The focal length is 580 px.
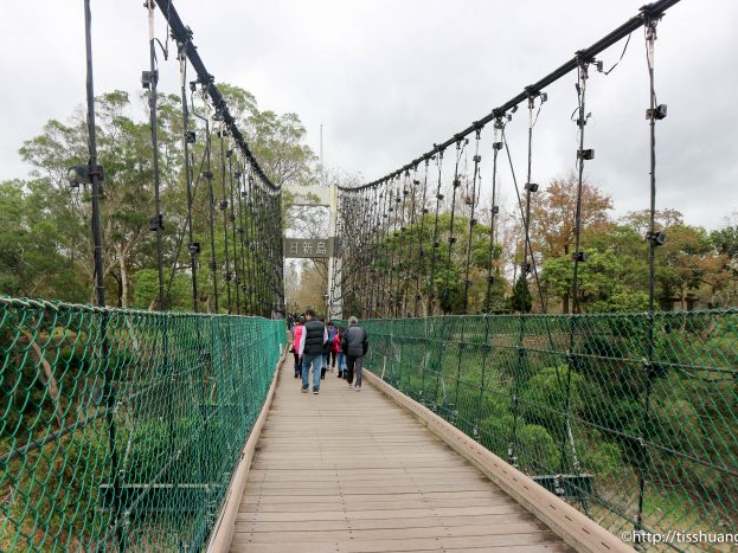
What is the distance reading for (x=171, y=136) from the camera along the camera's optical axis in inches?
781

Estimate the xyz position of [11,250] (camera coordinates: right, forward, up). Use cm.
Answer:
(-941, 1494, 69)

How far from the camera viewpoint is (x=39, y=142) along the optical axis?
720 inches

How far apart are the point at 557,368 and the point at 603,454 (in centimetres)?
50

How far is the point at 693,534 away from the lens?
2.27m

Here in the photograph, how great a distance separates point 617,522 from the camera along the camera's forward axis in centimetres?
265

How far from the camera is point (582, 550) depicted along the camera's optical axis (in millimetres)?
2410

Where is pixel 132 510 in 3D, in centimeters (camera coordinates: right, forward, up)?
(-59, 143, -59)

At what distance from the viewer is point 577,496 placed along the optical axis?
124 inches

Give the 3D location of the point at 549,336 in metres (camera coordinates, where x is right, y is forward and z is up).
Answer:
(1.02, 3.31, -0.34)

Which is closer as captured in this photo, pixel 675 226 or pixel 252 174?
pixel 252 174

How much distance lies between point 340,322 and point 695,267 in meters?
14.1

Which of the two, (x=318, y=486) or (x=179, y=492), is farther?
(x=318, y=486)

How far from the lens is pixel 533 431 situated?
354 cm

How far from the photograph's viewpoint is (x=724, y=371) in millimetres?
1810

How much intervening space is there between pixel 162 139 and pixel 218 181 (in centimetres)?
228

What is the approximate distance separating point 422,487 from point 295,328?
6.09 meters

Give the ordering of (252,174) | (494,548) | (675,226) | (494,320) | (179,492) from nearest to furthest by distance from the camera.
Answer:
(179,492) < (494,548) < (494,320) < (252,174) < (675,226)

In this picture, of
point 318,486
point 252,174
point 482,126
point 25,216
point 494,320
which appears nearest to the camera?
point 318,486

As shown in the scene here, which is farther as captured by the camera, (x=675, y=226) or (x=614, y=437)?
(x=675, y=226)

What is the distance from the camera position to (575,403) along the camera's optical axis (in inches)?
124

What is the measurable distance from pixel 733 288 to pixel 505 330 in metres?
20.2

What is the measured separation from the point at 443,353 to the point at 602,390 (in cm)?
251
